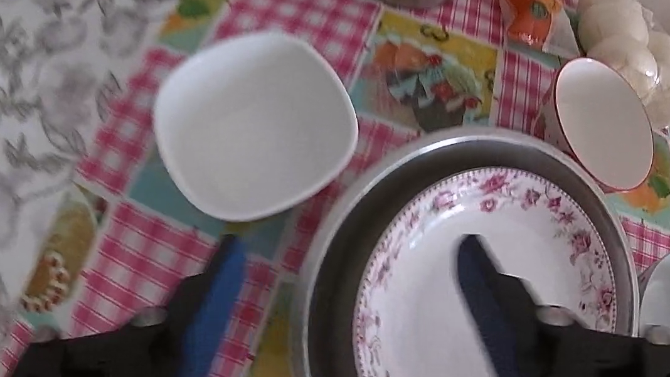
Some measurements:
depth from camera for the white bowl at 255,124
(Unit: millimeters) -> 266 millimeters, roughly.
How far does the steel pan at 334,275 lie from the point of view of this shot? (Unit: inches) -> The camera is 7.2 inches from the steel pan at 334,275.
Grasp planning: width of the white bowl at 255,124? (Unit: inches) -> That'd be about 4.4 inches.
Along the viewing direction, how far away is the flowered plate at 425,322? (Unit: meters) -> Estimated at 0.206 meters.
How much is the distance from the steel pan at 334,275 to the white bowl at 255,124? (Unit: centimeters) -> Around 12.8 centimeters, point to point.
